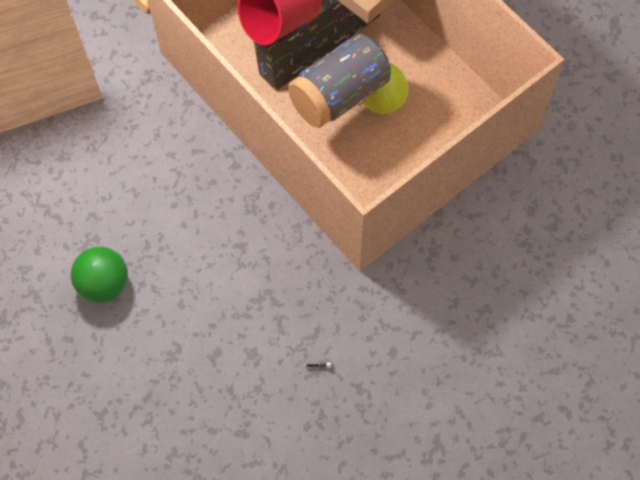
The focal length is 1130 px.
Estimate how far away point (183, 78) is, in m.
1.47
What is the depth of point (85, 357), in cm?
132.6
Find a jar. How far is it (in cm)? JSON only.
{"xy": [340, 80], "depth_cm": 131.1}
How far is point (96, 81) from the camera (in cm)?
141.5
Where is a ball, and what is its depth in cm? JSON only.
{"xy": [99, 274], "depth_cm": 129.7}
